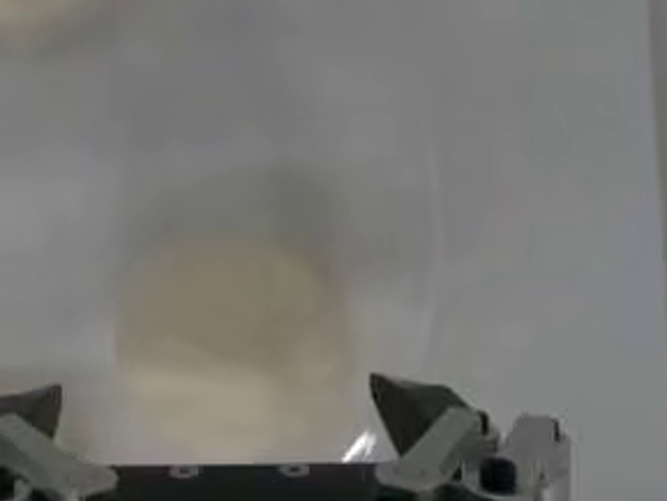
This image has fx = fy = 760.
[request] Depth check: which is nearer the camera, the point at (587, 398) or the baozi seen at (227, 322)?
[reply] The baozi seen at (227, 322), by the look of it.
[request] Please tell me the depth of the point at (370, 262) as seen from the camera.
[reply] Depth: 11.8 inches.
[request] Please report the distance between the lens and the point at (331, 328).
[reply] Roughly 11.6 inches from the viewpoint.
[request] What depth does the camera see the point at (49, 349) at?
[reply] About 9.9 inches.
